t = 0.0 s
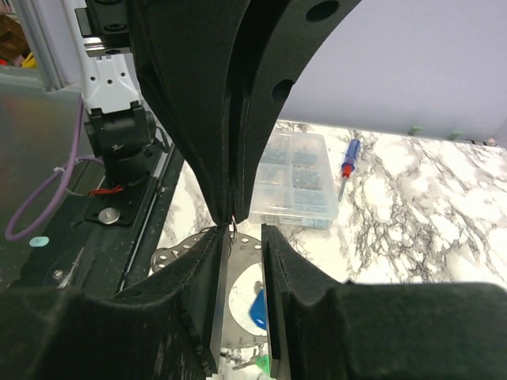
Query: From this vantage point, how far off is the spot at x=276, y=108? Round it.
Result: 4 in
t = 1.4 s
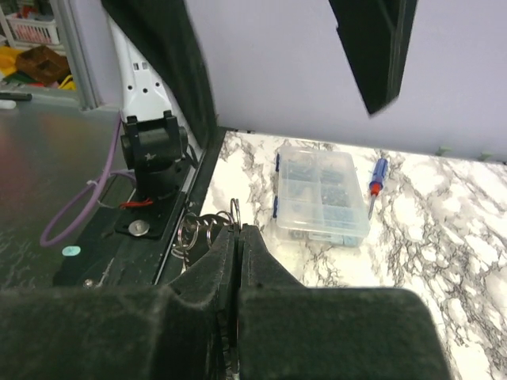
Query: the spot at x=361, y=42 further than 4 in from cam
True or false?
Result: True
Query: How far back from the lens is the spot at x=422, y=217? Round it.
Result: 21 in
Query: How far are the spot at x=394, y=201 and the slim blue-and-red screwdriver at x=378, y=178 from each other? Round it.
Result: 2 in
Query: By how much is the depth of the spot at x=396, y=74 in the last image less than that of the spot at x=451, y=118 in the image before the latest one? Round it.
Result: 24 in
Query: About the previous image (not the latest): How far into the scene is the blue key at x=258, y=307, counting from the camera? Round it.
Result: 15 in
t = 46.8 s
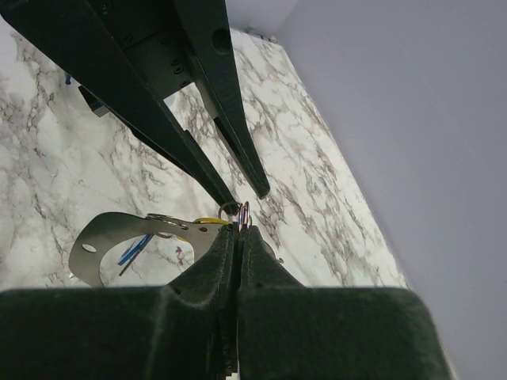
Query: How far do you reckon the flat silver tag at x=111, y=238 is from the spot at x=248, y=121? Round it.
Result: 19 in
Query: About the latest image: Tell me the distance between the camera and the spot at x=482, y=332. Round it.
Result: 23 in
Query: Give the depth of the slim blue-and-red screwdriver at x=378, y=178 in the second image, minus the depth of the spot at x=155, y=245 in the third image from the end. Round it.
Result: 6 in
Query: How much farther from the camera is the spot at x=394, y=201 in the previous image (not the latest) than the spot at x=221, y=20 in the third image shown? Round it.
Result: 17 in
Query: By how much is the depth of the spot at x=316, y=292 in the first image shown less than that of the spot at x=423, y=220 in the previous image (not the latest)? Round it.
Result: 18 in
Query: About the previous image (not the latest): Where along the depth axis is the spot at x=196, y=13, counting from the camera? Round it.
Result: 23 in
